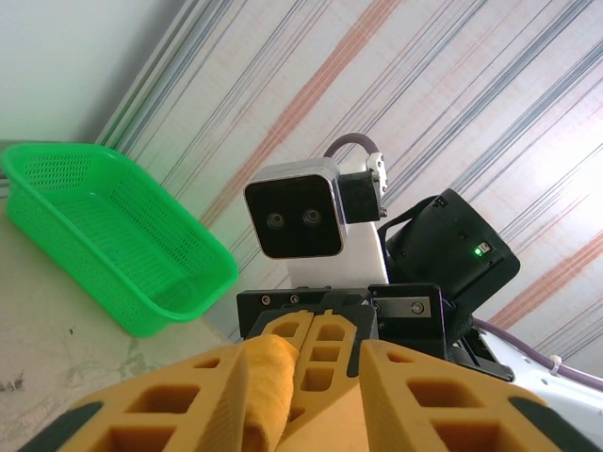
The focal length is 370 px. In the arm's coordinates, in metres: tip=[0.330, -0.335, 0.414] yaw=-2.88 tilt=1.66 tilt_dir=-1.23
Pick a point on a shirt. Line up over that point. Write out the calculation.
Shirt: pixel (266, 377)
Going straight down, the gripper lands at: (262, 396)
Offset right in the image ≈ 0.002 m
Offset up in the image ≈ 0.010 m
Image right, in the arm's axes = (cos(yaw), sin(yaw)) = (cos(-2.88), sin(-2.88)) = (-0.966, -0.259)
Image up, in the arm's axes = (-sin(yaw), cos(yaw)) = (0.259, -0.966)
Move = offset right · image right + offset up · image up = 0.002 · (-0.966, -0.259) + 0.010 · (0.259, -0.966) = (0.001, -0.010) m
Target = tip + move = (0.330, -0.335) + (0.001, -0.010) = (0.331, -0.345) m
Distance to move = √(0.001² + (-0.010)²) = 0.010 m
Lined up before the move (within 0.02 m)? 0.010 < 0.02, so yes
